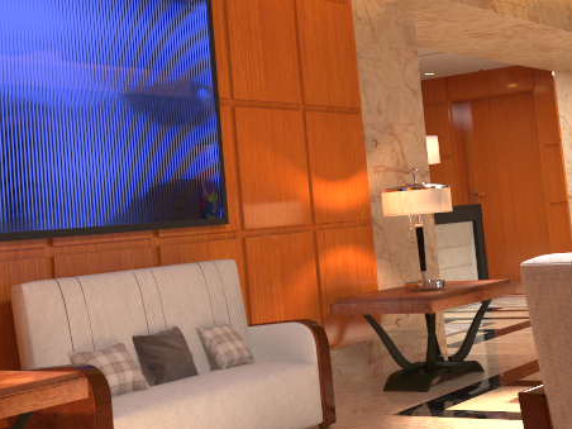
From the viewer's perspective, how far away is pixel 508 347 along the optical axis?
29.7ft

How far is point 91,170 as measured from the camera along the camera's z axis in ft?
18.6

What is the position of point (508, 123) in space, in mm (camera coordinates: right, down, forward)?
(3223, -1330, 16400)

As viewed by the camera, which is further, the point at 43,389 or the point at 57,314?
the point at 57,314

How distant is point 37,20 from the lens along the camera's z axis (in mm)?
5419

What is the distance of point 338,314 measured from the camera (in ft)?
23.7

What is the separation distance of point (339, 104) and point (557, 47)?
16.3ft

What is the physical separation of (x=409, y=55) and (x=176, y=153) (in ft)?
10.6

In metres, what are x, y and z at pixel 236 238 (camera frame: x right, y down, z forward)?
(-0.30, 0.14, 6.78)

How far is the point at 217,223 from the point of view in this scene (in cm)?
650

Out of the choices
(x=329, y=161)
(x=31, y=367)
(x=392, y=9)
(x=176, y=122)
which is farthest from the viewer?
(x=392, y=9)

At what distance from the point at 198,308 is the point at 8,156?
133 cm

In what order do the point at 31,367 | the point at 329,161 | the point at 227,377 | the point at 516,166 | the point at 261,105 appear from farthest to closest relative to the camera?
the point at 516,166 → the point at 329,161 → the point at 261,105 → the point at 227,377 → the point at 31,367

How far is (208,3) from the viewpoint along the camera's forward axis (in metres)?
6.58

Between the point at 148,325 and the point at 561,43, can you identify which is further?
the point at 561,43

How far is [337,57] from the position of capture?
789cm

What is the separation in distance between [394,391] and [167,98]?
8.04ft

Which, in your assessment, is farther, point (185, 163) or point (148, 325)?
point (185, 163)

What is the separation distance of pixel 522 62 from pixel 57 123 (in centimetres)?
861

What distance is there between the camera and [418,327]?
8.65m

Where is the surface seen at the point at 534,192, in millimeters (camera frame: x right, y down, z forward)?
(3541, -320, 16224)

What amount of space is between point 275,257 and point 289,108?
101 cm

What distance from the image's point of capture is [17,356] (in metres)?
5.26
